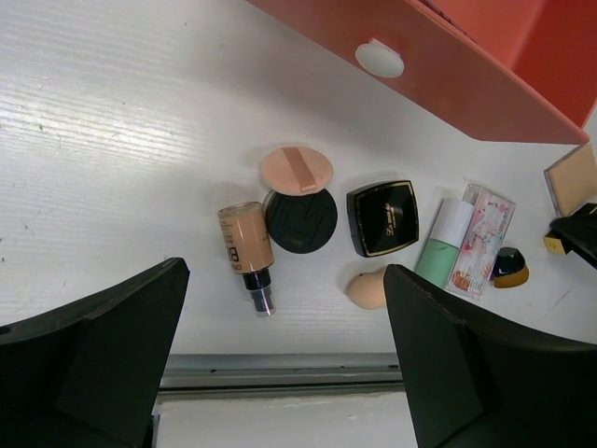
How far would my fingertips travel in a straight line to get to the red drawer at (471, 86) in centimetres? No need to be exact. Write numbers in words. -> eleven centimetres
Gripper needs to go left or right to reach the makeup at (241, 219)? -> left
How far must you still advance to be level with the makeup at (241, 219) in centimetres? No need to be exact. Write numbers in words. -> ten centimetres
